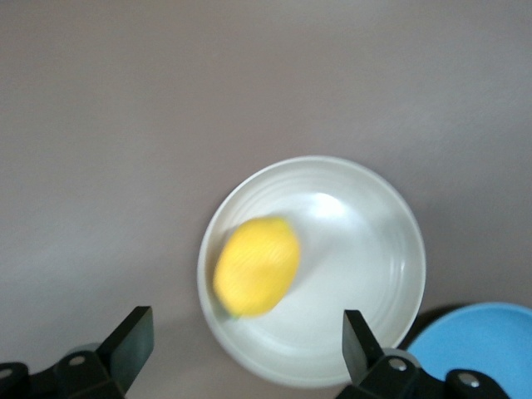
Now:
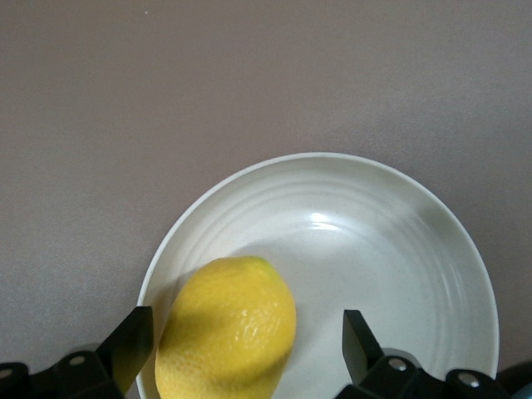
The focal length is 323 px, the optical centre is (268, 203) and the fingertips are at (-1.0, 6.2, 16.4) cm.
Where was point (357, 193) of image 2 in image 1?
[346, 184]
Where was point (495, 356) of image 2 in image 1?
[418, 306]
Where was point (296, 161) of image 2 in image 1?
[306, 162]
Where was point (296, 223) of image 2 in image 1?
[304, 200]
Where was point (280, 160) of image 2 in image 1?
[296, 160]
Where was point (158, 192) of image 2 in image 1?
[214, 174]
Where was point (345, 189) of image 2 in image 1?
[338, 181]
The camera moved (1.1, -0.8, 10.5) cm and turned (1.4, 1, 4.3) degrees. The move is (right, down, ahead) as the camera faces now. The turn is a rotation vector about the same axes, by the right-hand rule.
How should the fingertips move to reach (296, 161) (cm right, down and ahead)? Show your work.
Same point in image 1: (306, 162)
Lens distortion: small
Without the rotation = (306, 162) rotated by (-1.4, -1, -4.3) degrees = (297, 168)
Parallax in y = 168 − 161 = 7 px, too small to triangulate
Estimated depth ≈ 18.0 cm
Right of the camera = (x − centre x) × depth ÷ focal length = (296 − 268) × 18.0 ÷ 323 = 1.6 cm
Down from the camera = (y − centre y) × depth ÷ focal length = (161 − 203) × 18.0 ÷ 323 = -2.3 cm
From the fingertips = (right, down, depth) − fingertips = (1.6, -2.3, 18.0) − (-1.0, 6.2, 16.4) = (2.6, -8.5, 1.6) cm
Would closing now pinch that exact spot? no
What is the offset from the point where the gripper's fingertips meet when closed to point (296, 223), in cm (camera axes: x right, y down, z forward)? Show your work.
Same point in image 1: (304, 200)
Lens distortion: small, but the parallax is too slight for a reliable depth
Estimated depth ≈ 19.1 cm
Right of the camera = (x − centre x) × depth ÷ focal length = (296 − 268) × 19.1 ÷ 323 = 1.7 cm
Down from the camera = (y − centre y) × depth ÷ focal length = (223 − 203) × 19.1 ÷ 323 = 1.2 cm
From the fingertips = (right, down, depth) − fingertips = (1.7, 1.2, 19.1) − (-1.0, 6.2, 16.4) = (2.7, -5.0, 2.7) cm
Would closing now pinch that exact spot? no
